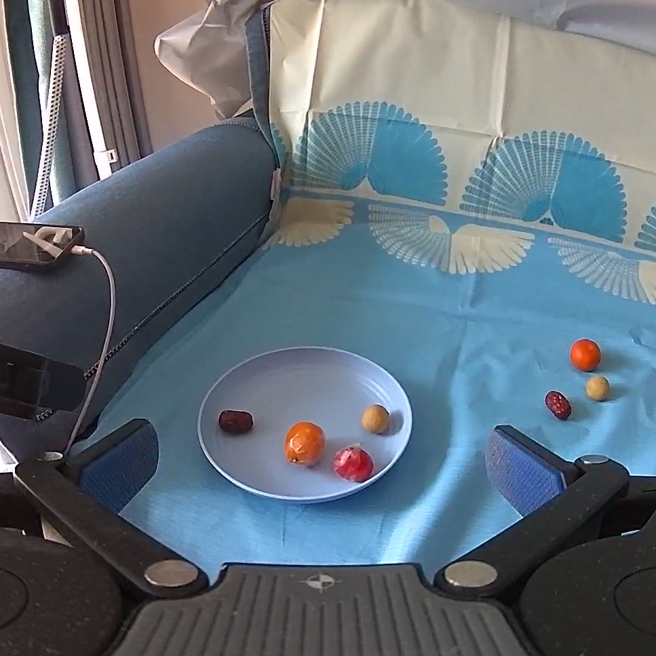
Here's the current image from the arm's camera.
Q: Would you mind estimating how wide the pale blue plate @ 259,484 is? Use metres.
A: I'd put it at 0.196 metres.
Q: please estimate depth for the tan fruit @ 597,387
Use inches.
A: Estimated at 18.4 inches.
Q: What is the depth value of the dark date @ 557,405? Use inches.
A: About 17.9 inches from the camera.
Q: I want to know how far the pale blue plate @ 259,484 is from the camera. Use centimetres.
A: The depth is 41.2 centimetres.
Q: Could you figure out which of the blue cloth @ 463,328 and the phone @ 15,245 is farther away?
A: I'd go with the blue cloth.
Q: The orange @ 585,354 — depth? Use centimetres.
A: It's about 50.5 centimetres away.
